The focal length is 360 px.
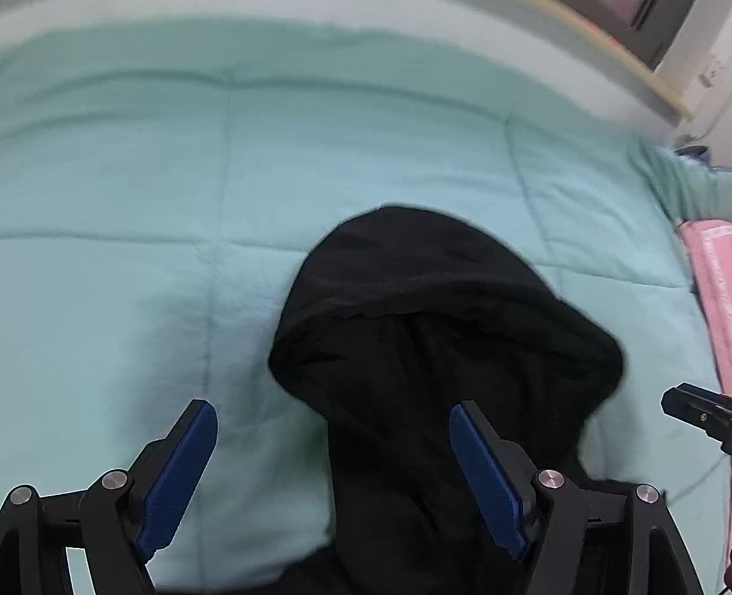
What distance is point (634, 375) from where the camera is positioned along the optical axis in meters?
0.363

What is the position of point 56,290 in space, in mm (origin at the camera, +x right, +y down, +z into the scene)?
(-286, -8, 247)

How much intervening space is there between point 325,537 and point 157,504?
7.39 inches

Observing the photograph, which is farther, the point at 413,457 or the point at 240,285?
the point at 240,285

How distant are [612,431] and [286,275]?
1.278 feet

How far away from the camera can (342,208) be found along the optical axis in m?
0.380

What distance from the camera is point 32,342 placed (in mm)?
217

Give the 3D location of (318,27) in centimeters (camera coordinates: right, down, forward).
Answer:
(-6.4, -41.7, 44.5)

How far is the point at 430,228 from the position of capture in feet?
0.975

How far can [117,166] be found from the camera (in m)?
0.332

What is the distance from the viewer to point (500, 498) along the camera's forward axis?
0.075 m

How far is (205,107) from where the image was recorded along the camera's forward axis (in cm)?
40.3

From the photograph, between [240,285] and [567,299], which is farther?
[567,299]

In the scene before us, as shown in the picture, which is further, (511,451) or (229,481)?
(229,481)

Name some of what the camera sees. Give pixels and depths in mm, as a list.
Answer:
- black hooded jacket [438, 376]: 240 mm
- pale green quilt [79, 228]: 282 mm

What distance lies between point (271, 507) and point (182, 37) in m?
0.607

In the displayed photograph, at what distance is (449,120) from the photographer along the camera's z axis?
491mm
